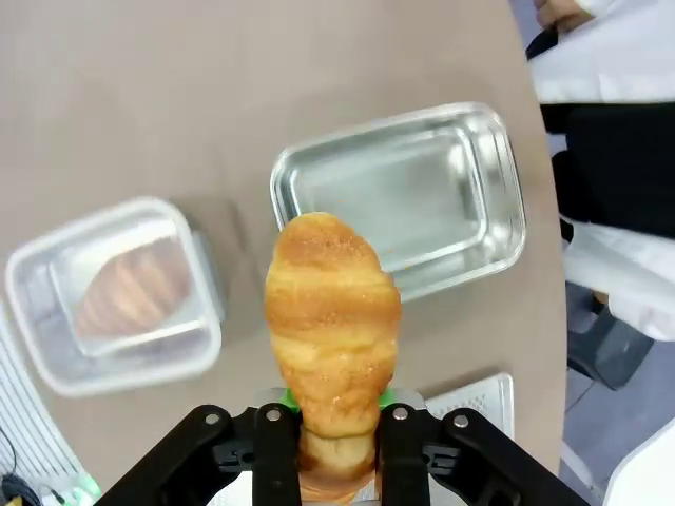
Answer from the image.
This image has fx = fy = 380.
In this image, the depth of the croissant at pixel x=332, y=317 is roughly 0.102 m.
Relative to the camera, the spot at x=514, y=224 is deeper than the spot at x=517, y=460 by 0.208 m.
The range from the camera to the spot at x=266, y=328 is 0.334 m.
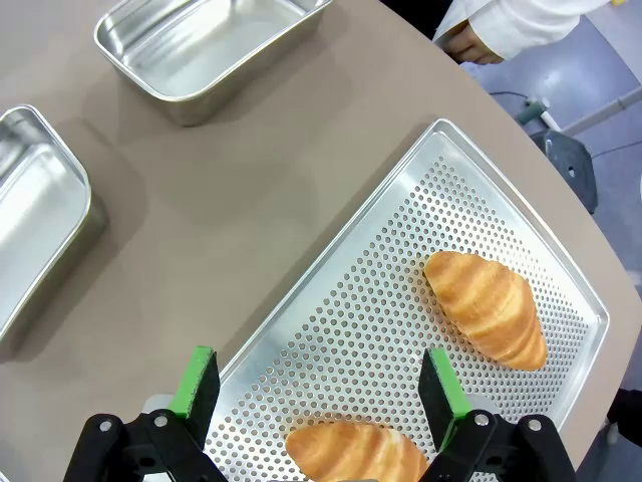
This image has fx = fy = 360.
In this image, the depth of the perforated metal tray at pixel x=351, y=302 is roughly 0.270 m.
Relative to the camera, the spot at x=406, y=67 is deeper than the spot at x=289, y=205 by 0.043 m.
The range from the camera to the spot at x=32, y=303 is 0.185 m.
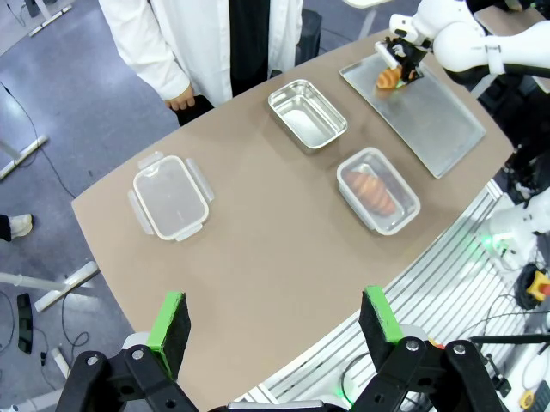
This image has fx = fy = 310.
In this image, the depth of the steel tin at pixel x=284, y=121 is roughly 0.701 m.
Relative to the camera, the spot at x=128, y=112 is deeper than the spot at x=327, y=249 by 1.058 m.
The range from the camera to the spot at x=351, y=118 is 0.781 m.
